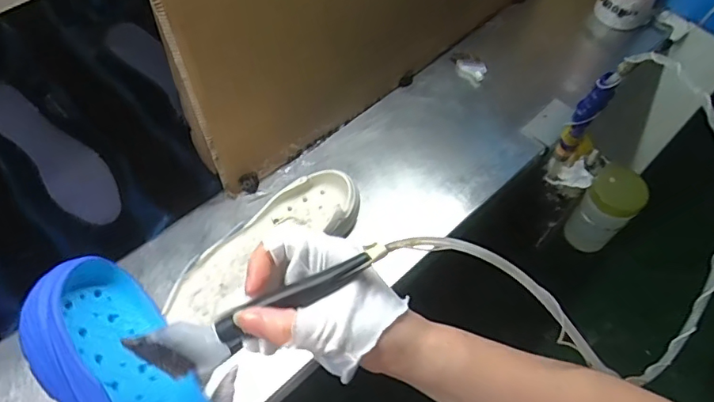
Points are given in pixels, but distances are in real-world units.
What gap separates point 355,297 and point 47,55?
77.9 centimetres

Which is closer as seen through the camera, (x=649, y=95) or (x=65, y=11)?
(x=65, y=11)

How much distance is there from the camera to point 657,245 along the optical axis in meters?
1.195

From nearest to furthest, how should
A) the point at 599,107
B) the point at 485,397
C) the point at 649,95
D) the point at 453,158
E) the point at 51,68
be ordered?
1. the point at 485,397
2. the point at 599,107
3. the point at 453,158
4. the point at 51,68
5. the point at 649,95

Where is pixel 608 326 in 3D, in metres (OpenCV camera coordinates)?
(0.655, 0.327, 1.345)

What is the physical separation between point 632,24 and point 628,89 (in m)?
0.172

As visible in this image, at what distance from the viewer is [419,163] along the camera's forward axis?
27.93 inches

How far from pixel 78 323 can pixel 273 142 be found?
355 mm

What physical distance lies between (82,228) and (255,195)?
0.763ft

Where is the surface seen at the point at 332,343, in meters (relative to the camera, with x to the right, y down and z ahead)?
(-0.014, 0.082, 0.298)

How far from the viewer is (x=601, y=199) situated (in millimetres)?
732

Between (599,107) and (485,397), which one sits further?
(599,107)

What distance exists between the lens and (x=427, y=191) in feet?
2.231

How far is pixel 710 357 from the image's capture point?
128.6 cm

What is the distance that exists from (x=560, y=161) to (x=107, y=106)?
2.207ft

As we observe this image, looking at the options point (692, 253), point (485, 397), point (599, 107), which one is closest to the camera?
point (485, 397)

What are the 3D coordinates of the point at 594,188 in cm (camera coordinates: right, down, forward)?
(33.6, -1.7, 72.9)

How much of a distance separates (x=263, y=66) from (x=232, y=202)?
0.571 feet

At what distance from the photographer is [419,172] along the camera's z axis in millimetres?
694

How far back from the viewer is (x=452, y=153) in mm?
728

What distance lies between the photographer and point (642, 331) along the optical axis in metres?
1.341

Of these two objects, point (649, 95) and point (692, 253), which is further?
point (692, 253)

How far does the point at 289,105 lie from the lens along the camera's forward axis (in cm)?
63.6
